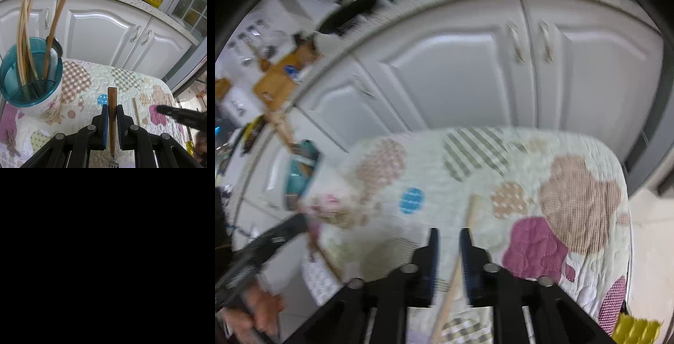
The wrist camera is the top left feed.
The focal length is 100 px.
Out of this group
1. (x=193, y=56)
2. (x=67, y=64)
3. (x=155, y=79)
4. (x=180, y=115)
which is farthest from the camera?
(x=193, y=56)

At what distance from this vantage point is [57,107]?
0.633 ft

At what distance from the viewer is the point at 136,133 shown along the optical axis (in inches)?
2.74

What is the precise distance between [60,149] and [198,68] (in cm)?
111.5

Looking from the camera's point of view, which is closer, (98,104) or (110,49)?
(98,104)

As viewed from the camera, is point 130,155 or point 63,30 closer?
point 130,155

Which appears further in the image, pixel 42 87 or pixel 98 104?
pixel 98 104

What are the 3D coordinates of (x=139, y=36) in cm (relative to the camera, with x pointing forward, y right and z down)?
(49.0, 19.1, -25.6)

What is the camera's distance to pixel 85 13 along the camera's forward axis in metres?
0.37

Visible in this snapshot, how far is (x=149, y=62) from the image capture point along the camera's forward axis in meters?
0.67

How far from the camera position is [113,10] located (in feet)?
1.21

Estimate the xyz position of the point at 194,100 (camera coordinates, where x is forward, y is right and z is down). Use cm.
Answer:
(136.2, 170.2, 31.5)

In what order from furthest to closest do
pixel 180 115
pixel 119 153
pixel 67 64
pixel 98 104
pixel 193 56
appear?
1. pixel 193 56
2. pixel 67 64
3. pixel 98 104
4. pixel 119 153
5. pixel 180 115

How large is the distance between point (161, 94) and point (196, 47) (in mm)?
591

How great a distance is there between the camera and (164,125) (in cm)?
27.7

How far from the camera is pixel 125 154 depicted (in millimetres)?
200

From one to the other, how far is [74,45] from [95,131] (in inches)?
20.18

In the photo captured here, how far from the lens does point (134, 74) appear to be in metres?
0.38

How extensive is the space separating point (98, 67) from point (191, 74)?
2.971 feet

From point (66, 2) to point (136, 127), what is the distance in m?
0.48

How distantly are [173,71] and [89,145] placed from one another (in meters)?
0.97

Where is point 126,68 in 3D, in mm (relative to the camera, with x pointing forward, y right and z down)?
(697, 155, -107)

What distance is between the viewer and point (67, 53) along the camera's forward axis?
53.9cm
